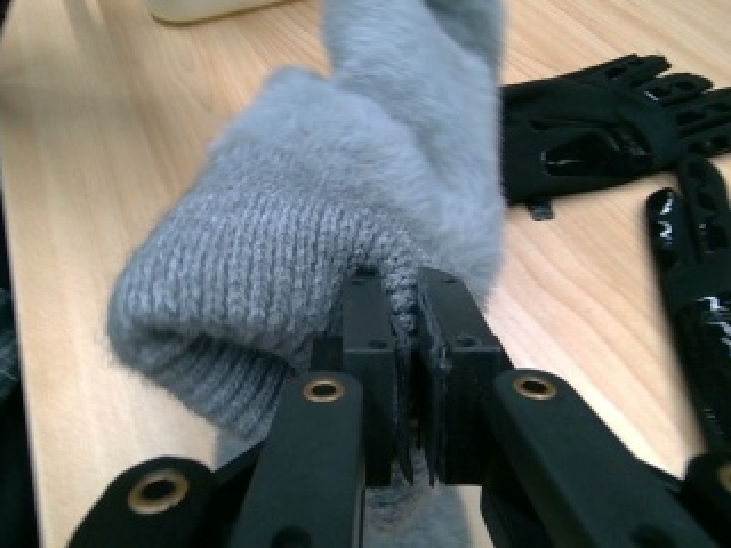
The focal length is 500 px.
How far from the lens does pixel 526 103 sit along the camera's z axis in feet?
0.960

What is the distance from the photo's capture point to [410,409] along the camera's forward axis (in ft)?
0.305

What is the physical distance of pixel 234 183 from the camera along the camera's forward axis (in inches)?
4.36

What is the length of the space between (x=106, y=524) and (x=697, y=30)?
479 millimetres

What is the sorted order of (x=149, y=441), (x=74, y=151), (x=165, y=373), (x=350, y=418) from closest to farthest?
1. (x=350, y=418)
2. (x=165, y=373)
3. (x=149, y=441)
4. (x=74, y=151)

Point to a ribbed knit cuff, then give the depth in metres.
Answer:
(252, 284), 0.095 metres

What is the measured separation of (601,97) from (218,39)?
0.266 metres

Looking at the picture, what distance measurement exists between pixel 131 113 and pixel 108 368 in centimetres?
17.8

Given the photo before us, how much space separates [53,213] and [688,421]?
0.318 meters

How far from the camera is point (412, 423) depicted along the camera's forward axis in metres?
0.094

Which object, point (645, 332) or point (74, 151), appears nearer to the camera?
point (645, 332)

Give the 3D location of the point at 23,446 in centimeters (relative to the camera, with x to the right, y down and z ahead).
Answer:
(-19.0, 9.6, 27.1)

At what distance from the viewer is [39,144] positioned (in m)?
0.293

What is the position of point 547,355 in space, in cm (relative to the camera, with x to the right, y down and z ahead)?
(7.9, 3.5, 21.8)

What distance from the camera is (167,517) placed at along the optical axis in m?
0.051

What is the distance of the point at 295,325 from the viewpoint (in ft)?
0.319

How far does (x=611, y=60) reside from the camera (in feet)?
1.157

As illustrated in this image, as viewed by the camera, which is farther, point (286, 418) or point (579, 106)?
point (579, 106)
